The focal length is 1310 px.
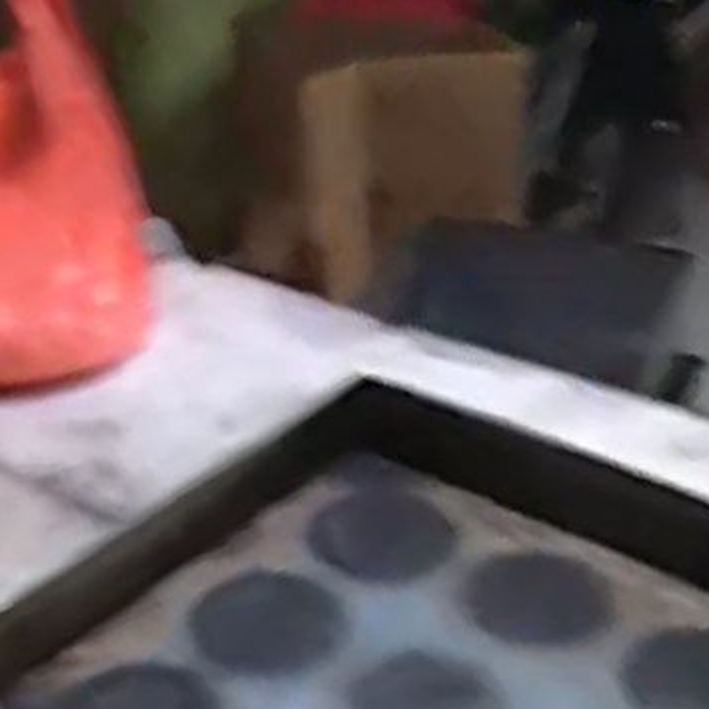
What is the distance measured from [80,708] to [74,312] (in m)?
0.40

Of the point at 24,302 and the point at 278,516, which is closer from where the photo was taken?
the point at 278,516

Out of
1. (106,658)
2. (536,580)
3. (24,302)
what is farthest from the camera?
(24,302)

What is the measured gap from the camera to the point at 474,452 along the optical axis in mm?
896

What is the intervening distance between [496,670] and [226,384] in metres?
0.40

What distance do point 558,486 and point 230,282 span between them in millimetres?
435

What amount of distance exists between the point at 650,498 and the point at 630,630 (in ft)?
0.30

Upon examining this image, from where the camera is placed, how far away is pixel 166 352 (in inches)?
44.40

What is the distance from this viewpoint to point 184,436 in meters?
1.03

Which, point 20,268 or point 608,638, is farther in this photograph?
point 20,268

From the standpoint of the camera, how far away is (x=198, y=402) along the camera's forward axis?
1.08m

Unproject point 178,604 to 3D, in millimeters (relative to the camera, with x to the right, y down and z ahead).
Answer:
(-114, 161, 830)

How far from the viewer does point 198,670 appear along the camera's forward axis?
0.78 metres

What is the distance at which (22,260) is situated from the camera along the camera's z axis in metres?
1.11

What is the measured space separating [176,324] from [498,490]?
371 millimetres

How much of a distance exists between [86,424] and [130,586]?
24.1 centimetres

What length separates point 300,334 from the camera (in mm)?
1113

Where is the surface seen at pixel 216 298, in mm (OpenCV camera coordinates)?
(-125, -50, 1182)

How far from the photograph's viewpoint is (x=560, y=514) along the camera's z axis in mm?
896

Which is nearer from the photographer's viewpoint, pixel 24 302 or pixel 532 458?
pixel 532 458

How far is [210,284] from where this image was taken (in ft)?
3.96

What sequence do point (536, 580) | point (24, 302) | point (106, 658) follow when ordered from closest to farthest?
point (106, 658)
point (536, 580)
point (24, 302)

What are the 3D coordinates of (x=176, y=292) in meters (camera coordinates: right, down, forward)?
(-0.162, -0.056, 1.186)
